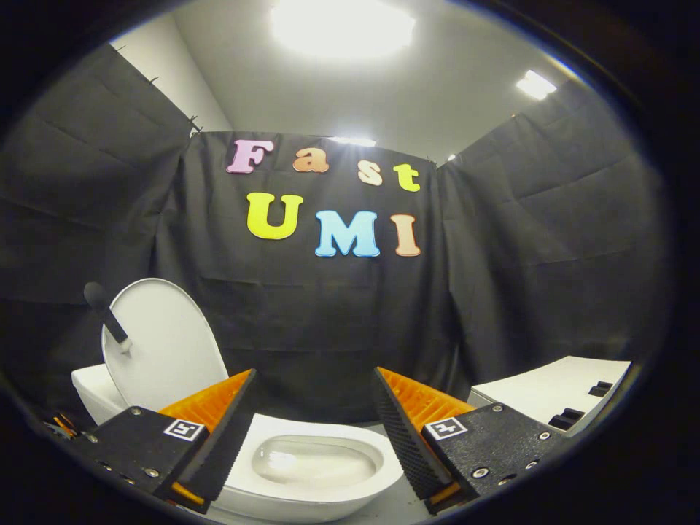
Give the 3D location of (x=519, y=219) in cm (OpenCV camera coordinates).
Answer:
(86.1, -25.6, 96.5)

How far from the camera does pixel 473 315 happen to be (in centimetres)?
105.9

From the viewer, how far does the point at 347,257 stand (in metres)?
1.292

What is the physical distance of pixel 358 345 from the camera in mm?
1143

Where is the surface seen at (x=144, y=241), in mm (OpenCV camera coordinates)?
(-994, -133, 843)

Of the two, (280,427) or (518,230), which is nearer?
(280,427)

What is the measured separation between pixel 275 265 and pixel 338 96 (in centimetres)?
265.6

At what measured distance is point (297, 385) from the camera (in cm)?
99.9

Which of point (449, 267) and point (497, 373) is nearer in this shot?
point (497, 373)

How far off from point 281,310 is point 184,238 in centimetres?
66.7

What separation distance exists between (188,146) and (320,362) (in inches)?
70.38

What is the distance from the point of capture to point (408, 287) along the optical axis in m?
1.319

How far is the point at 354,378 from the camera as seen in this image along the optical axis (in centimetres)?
108.0

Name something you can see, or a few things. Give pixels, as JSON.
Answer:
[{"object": "pale ceiling", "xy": [432, 87]}, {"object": "white tank", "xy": [92, 390]}, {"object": "toilet lid", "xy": [165, 354]}]

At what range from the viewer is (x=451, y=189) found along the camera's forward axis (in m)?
1.484

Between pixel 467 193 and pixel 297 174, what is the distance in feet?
3.596

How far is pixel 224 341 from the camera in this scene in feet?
3.167

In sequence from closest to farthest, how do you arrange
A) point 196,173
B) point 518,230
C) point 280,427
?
point 280,427
point 518,230
point 196,173
